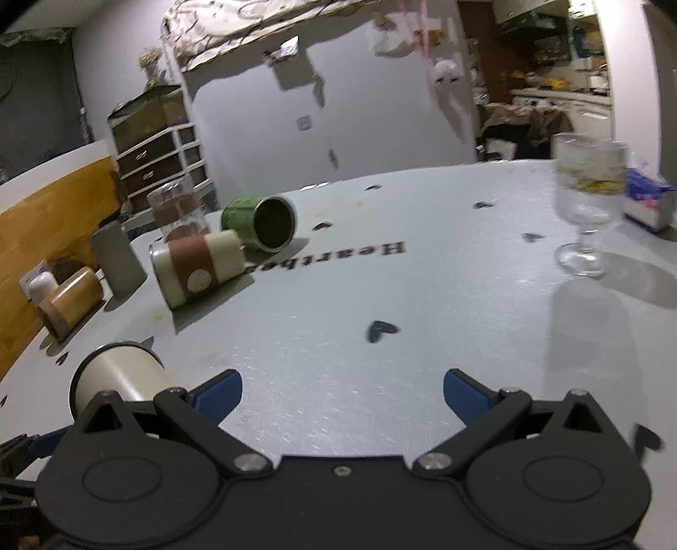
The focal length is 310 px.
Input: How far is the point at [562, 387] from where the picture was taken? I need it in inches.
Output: 6.1 in
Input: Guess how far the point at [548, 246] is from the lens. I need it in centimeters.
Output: 28.1 cm
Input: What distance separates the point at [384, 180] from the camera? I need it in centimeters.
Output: 57.9 cm
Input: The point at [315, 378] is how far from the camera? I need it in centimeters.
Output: 21.2 cm
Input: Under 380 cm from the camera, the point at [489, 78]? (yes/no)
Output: Yes
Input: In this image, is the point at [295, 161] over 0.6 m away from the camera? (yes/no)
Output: Yes
